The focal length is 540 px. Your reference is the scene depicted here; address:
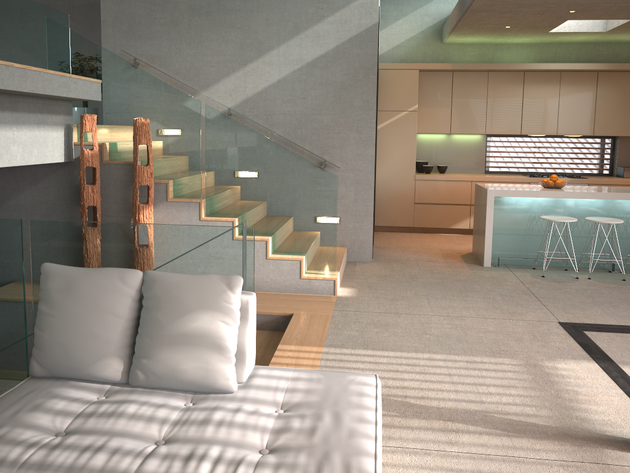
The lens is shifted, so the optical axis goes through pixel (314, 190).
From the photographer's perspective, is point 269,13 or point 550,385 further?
point 269,13

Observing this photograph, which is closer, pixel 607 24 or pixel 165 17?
pixel 165 17

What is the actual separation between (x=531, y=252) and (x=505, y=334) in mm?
2489

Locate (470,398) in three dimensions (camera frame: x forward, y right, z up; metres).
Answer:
(3.12, 0.89, -1.19)

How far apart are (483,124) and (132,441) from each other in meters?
7.39

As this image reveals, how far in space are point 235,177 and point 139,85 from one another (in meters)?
1.26

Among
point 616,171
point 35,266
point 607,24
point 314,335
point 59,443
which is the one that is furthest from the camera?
point 616,171

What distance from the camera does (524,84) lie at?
8.17 m

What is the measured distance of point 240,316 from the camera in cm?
248

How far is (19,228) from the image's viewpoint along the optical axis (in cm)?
316

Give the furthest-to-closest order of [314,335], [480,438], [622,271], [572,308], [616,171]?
[616,171] > [622,271] > [572,308] > [314,335] > [480,438]

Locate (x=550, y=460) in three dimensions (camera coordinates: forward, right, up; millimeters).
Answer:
(2530, 1098, -1256)

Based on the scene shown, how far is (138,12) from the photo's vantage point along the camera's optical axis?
21.2ft

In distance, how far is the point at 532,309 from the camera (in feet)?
15.6

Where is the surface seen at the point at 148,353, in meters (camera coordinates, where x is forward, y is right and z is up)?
(2.33, -0.71, -0.70)

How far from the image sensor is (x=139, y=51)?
6.50 meters

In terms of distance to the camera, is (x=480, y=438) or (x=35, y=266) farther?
(x=35, y=266)

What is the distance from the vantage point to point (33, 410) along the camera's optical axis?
2.12 m

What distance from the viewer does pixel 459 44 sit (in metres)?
8.61

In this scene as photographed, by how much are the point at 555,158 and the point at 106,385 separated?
26.5ft

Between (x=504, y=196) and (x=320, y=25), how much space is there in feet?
9.37

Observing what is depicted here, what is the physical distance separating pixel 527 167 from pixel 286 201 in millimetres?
5265

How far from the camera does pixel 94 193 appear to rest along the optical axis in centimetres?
506
